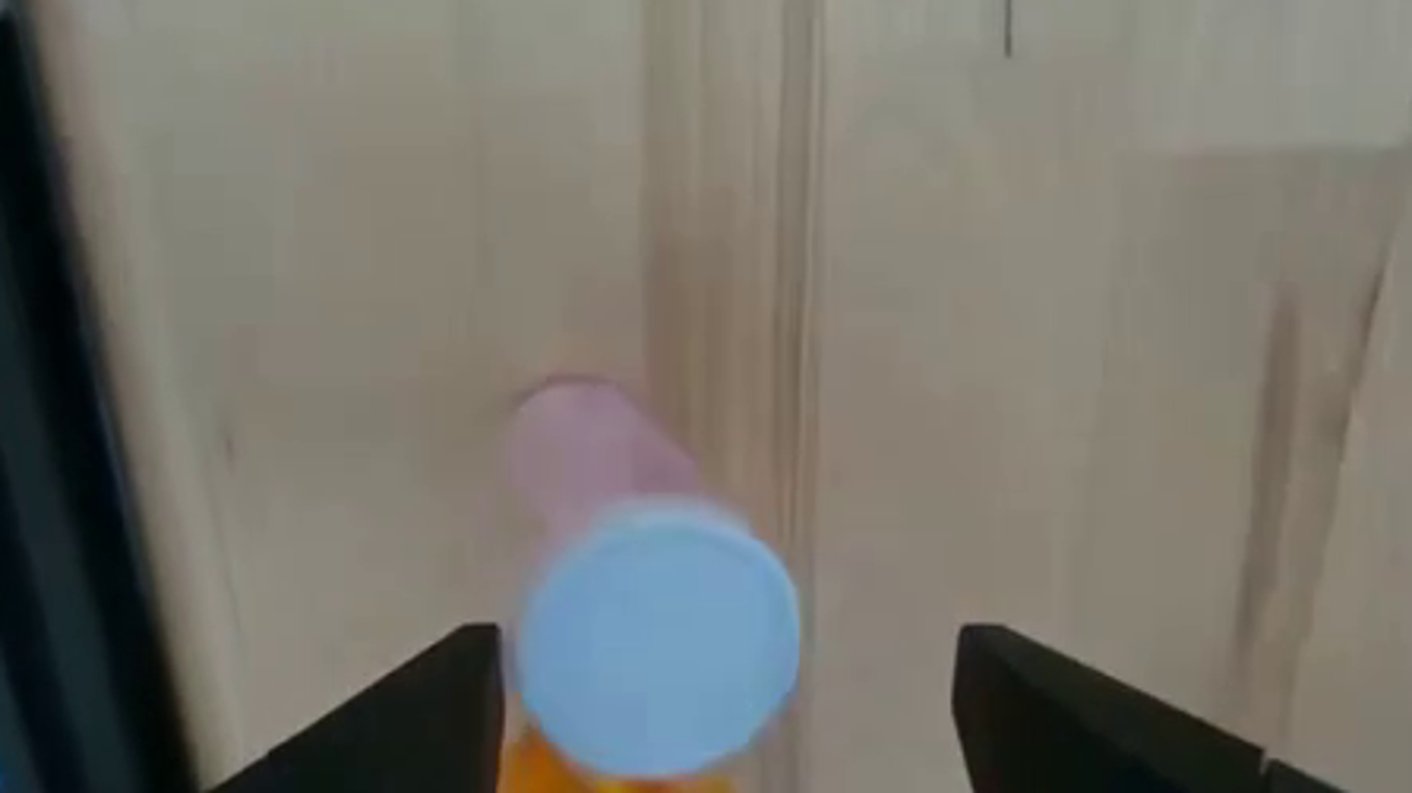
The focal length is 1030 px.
Query: In this image, is the white cap seen at <658, 642> narrower than 4 cm?
Result: Yes
Query: Let me know the depth of the white cap seen at <658, 642>. Roughly is fine.
Result: 9 cm
